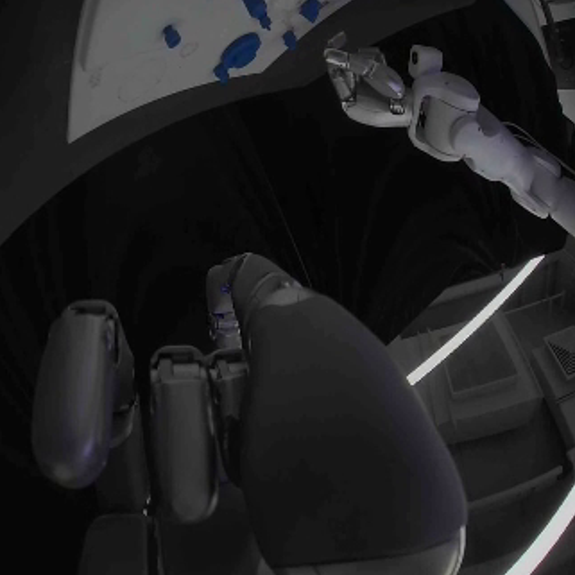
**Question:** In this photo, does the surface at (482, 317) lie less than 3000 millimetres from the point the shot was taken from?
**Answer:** Yep.

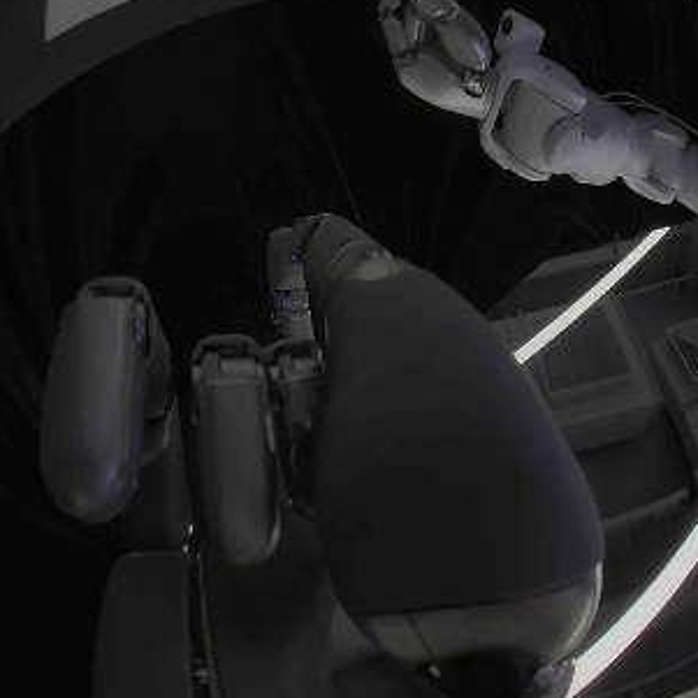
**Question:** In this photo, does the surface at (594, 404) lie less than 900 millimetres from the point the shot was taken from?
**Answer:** Nope.

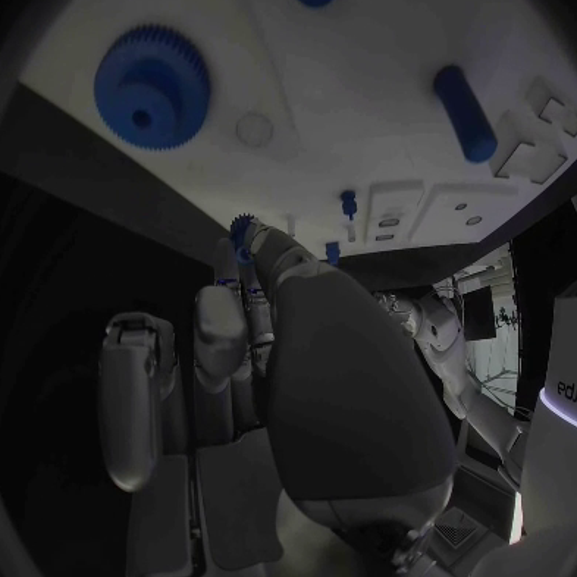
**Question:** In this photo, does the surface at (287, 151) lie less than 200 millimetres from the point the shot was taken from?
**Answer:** Yep.

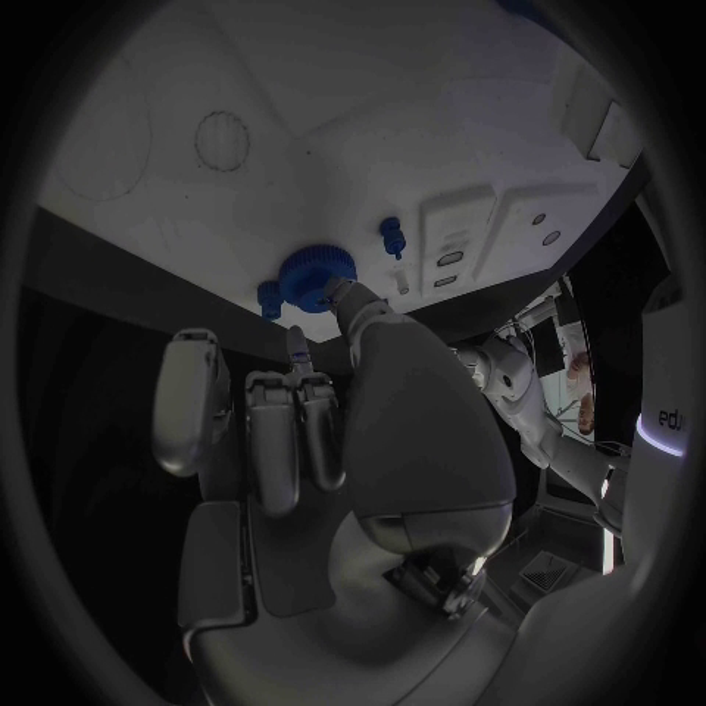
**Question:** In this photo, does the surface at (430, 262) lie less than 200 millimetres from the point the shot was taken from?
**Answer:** Yep.

